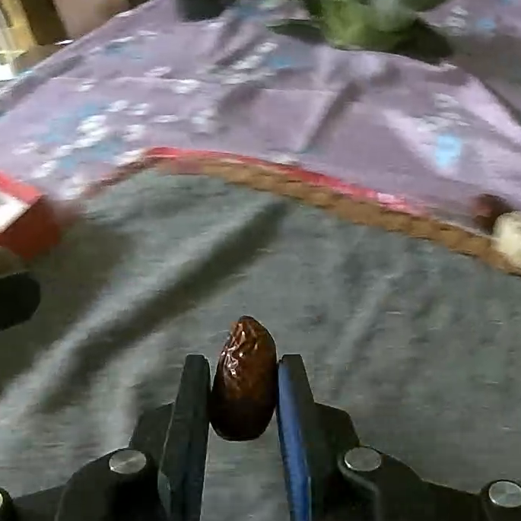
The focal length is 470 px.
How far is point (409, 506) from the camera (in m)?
0.063
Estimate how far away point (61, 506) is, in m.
0.064
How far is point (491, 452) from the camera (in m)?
0.144
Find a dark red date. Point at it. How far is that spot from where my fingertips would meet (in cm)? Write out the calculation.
Where the fingertips would meet: at (237, 381), depth ~ 12.9 cm
Dark red date: at (245, 378), depth ~ 11.2 cm
Forward = object depth - fingertip depth = 11.2 - 12.9 = -1.7 cm
Right of the fingertips ~ 0.2 cm
Down from the fingertips ~ -0.6 cm
Straight-line distance = sqrt(forward**2 + right**2 + down**2) = sqrt((-1.7)**2 + 0.2**2 + (-0.6)**2) = 1.8 cm
